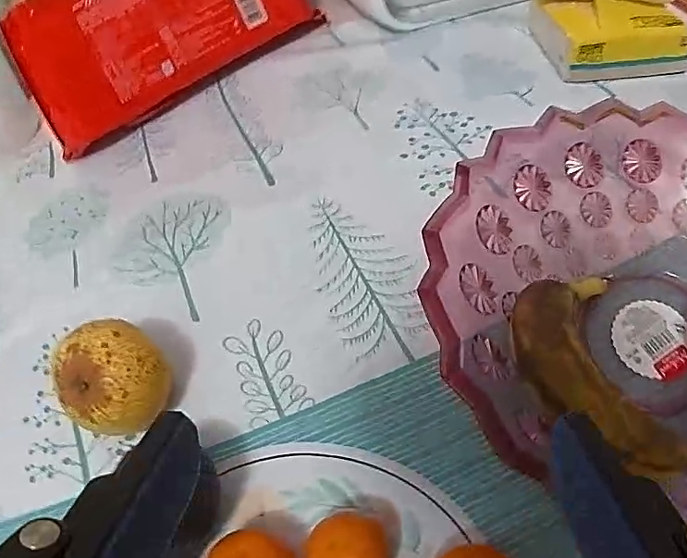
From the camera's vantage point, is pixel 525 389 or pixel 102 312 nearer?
pixel 525 389

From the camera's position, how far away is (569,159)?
33.5 cm

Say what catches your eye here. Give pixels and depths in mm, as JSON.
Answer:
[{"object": "brown banana", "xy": [591, 388], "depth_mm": 229}, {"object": "yellow tissue pack", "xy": [619, 39], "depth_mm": 418}, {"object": "yellow pear", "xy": [113, 377], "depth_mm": 285}, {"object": "red package", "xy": [148, 15], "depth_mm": 451}, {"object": "pink scalloped dish", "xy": [610, 165], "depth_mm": 336}]

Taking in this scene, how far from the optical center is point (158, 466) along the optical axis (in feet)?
0.317

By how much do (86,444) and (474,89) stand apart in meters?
0.411

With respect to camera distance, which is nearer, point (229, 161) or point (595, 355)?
point (595, 355)

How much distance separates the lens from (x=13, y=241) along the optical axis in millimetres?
443

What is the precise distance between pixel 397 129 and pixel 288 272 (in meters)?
0.158

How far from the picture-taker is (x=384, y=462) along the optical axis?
0.290 m

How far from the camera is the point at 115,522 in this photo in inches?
3.18

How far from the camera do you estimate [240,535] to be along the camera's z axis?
246mm

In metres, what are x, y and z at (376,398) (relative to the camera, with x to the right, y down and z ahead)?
(0.018, 0.067, 0.312)

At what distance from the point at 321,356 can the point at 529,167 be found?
17.0 centimetres

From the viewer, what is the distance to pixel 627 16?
42.2 centimetres

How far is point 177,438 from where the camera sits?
10.6 centimetres

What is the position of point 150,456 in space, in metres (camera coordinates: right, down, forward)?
(-0.036, 0.033, 0.098)

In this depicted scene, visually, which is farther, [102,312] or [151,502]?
[102,312]

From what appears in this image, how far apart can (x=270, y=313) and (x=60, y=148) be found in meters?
0.325
